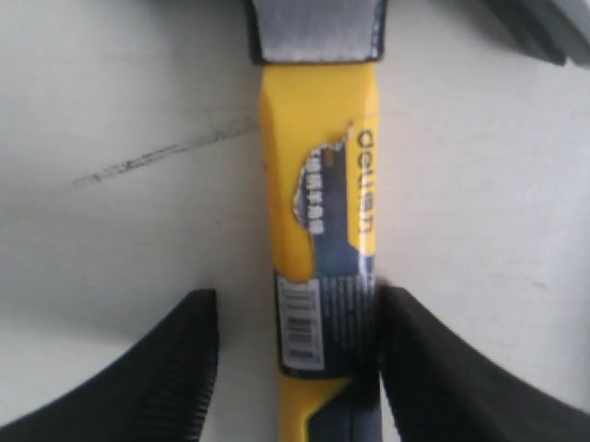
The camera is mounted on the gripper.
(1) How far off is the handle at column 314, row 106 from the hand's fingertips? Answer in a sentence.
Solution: The straight-line distance between the gripper tips and the handle at column 314, row 106 is 6.0 cm.
